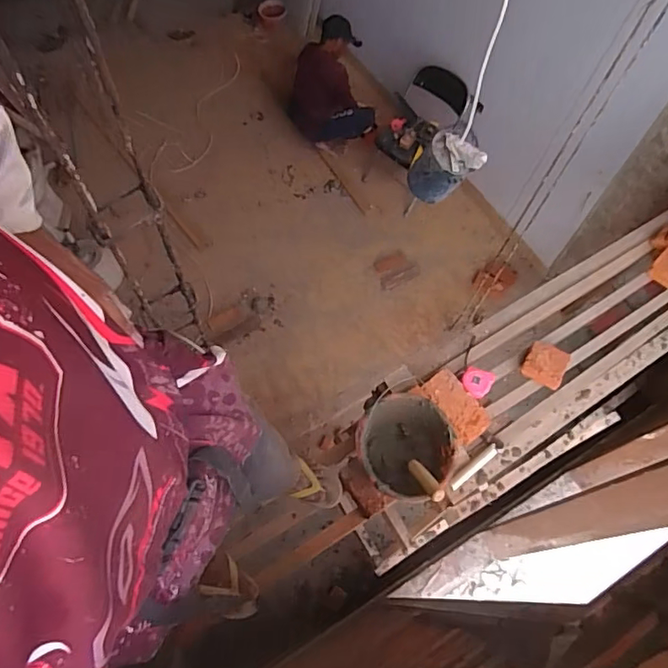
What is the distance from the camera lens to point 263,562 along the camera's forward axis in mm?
1317

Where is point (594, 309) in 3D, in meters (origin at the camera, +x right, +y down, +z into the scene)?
(0.874, -0.084, 1.775)

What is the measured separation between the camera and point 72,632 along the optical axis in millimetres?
336

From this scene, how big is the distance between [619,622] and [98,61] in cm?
96.3

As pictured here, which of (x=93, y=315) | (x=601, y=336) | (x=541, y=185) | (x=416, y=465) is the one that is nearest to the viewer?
(x=93, y=315)

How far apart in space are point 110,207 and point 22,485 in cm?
97.3

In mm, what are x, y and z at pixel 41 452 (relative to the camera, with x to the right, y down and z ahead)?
(-119, 48, 215)

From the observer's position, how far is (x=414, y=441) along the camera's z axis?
4.547 feet

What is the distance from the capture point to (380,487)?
125.0 cm

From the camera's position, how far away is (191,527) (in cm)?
46.3

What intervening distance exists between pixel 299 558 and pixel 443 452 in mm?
452

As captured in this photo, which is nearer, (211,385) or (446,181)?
(211,385)

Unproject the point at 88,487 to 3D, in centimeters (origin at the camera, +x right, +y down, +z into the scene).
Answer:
(-13.0, 8.2, 28.0)

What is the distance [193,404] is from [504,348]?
1394 mm

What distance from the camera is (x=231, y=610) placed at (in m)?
1.236

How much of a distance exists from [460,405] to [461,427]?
0.206ft

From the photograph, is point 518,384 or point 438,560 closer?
point 518,384

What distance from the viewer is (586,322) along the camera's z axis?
1.758 meters

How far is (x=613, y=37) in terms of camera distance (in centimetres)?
178.8

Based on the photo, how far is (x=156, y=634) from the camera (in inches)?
20.12

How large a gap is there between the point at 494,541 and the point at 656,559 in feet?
6.967

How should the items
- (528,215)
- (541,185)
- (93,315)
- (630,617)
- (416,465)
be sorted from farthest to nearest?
(528,215), (541,185), (416,465), (630,617), (93,315)

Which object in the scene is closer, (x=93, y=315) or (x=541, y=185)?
(x=93, y=315)
